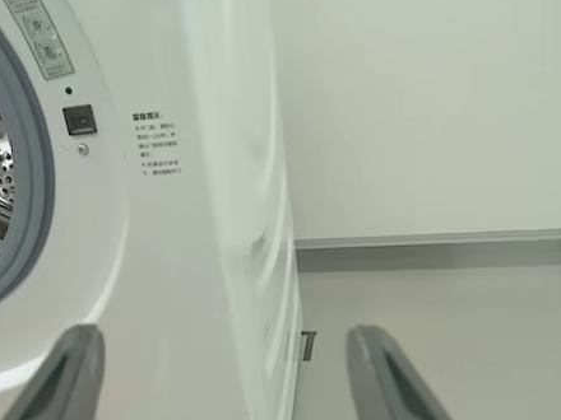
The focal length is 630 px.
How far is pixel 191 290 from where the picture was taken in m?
0.475

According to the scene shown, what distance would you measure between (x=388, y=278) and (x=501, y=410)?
1.262ft

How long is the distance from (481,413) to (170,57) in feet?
1.920

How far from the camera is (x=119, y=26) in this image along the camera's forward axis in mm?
418

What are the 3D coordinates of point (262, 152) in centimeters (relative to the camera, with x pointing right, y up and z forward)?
(-2.1, 5.7, 66.0)

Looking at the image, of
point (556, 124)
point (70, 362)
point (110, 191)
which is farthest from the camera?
point (556, 124)

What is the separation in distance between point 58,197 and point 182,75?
0.140m

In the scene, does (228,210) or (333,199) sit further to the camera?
(333,199)

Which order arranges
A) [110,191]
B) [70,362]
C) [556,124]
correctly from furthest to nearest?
1. [556,124]
2. [110,191]
3. [70,362]

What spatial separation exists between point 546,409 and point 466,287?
322 mm

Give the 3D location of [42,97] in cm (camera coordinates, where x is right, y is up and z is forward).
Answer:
(-17.1, 8.1, 45.2)

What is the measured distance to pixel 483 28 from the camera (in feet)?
3.128

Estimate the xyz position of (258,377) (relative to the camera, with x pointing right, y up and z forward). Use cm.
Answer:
(-2.0, -14.6, 53.7)

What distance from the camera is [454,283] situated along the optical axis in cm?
108.9

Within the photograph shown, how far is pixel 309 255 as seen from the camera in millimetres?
1192

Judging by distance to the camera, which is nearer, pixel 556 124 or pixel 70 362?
pixel 70 362

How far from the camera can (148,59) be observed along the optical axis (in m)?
0.423

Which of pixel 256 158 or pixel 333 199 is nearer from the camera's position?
pixel 256 158

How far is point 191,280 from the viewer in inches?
18.55

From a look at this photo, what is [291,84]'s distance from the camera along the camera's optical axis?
100.3 cm

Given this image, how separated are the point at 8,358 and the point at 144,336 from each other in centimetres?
14.2

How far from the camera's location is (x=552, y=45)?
953mm

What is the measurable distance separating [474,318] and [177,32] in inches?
28.31
